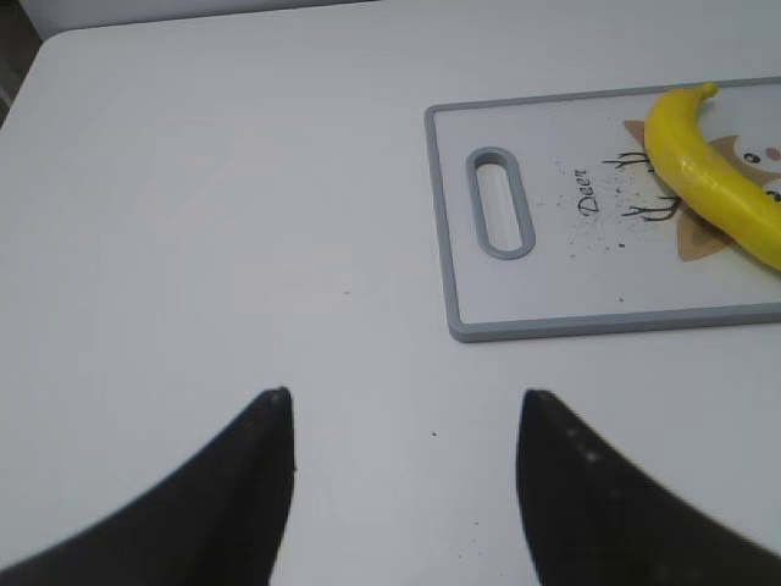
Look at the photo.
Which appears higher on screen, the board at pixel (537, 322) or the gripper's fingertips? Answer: the board at pixel (537, 322)
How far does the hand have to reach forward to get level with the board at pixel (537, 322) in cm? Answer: 24.9
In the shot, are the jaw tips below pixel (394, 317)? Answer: yes
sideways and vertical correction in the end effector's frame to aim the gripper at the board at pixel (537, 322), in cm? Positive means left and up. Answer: (-8.9, -9.1)
